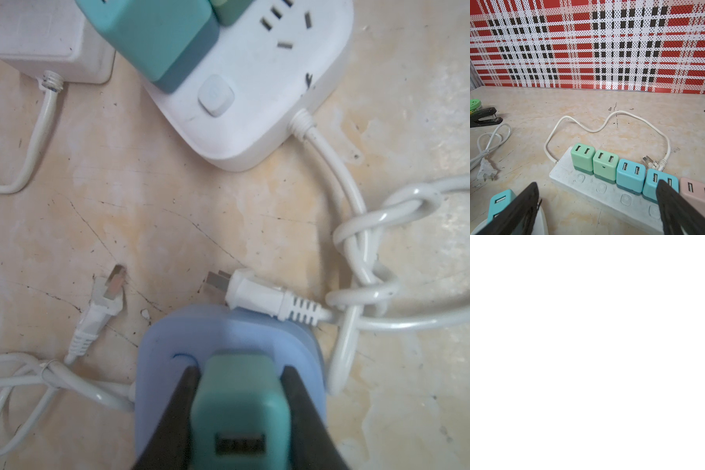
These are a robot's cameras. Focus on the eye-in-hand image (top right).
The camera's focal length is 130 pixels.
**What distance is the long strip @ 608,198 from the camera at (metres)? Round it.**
0.21 metres

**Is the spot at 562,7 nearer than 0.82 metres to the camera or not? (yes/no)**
Yes

